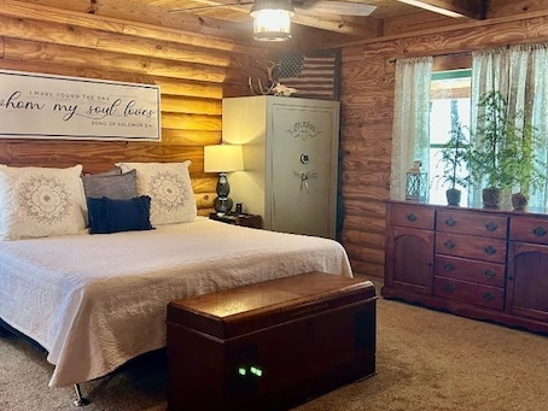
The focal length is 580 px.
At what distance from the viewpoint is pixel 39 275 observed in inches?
113

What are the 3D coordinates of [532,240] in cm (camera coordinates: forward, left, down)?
(387, -173, 23)

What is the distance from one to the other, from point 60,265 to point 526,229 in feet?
9.69

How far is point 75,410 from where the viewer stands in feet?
8.83

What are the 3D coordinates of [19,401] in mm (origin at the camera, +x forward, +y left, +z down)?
(2770, 1228, 950)

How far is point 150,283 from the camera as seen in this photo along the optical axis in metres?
2.74

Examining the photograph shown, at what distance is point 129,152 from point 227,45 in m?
1.45

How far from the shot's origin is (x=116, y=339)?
2.62 metres

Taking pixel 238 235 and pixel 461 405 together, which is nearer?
pixel 461 405

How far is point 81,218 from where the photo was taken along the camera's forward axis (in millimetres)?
3916

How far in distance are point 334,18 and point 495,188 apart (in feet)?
6.52

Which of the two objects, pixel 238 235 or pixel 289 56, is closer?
pixel 238 235

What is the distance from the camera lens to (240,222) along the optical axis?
491cm

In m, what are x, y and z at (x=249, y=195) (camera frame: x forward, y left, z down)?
(5.18, 0.22, -0.09)

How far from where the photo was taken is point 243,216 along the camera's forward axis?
16.3 feet

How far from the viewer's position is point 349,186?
5619 mm

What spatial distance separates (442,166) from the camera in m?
4.97

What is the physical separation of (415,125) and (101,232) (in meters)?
2.77

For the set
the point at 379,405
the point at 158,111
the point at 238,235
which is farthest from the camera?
the point at 158,111

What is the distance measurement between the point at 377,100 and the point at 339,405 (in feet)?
10.7

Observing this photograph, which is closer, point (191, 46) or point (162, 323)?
point (162, 323)

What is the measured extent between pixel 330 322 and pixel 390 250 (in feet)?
6.41

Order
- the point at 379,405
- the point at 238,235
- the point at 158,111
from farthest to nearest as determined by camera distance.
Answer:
the point at 158,111 → the point at 238,235 → the point at 379,405
